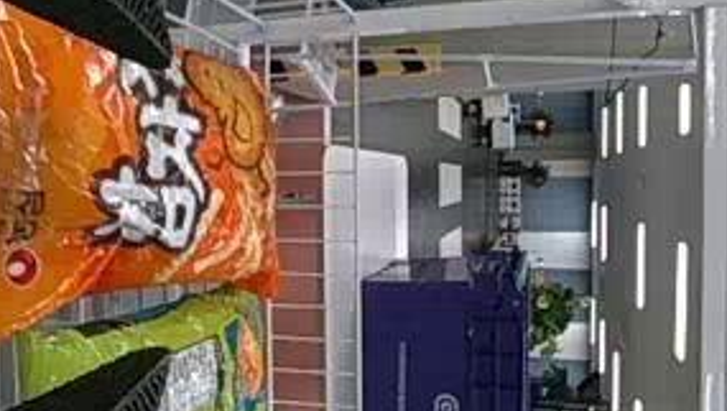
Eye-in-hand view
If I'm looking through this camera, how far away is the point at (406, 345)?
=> 41.9 inches
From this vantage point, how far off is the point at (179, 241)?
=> 10.8 inches
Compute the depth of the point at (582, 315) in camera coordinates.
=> 297.0 inches
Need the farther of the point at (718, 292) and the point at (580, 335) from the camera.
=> The point at (580, 335)
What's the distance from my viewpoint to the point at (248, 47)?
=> 18.2 inches
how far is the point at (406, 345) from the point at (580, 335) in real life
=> 286.8 inches
